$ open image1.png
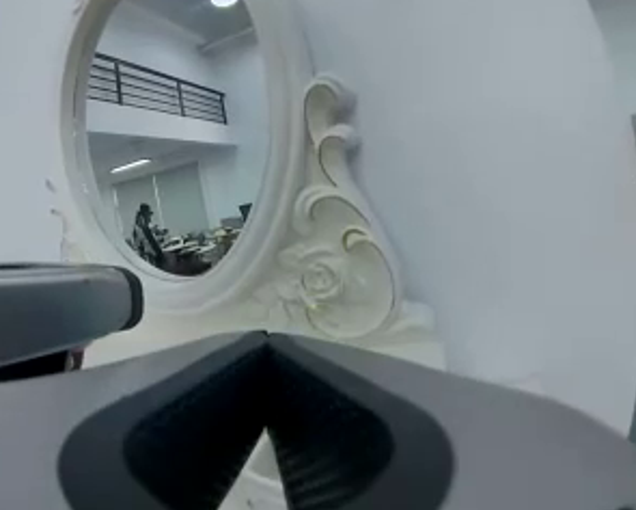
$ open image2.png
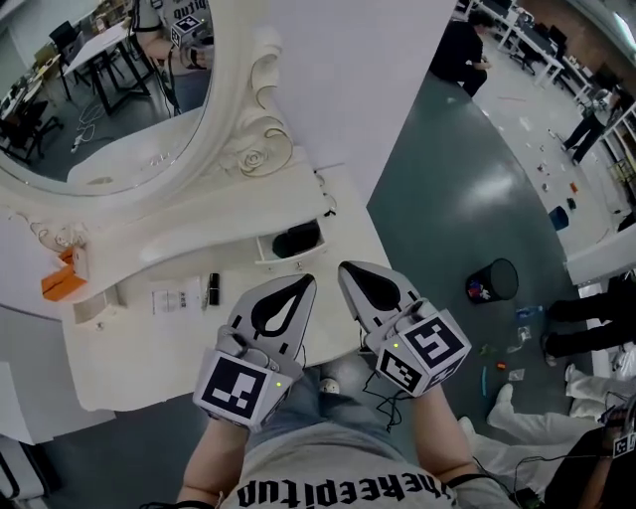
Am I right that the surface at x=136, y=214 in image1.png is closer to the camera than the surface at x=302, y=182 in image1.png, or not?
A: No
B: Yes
A
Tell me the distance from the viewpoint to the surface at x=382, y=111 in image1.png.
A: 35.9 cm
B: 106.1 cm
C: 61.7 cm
A
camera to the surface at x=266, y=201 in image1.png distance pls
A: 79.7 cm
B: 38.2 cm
B
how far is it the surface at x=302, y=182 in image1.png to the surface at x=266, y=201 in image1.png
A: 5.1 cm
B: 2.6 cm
A
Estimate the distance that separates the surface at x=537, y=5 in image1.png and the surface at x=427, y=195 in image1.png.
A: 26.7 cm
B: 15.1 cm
A
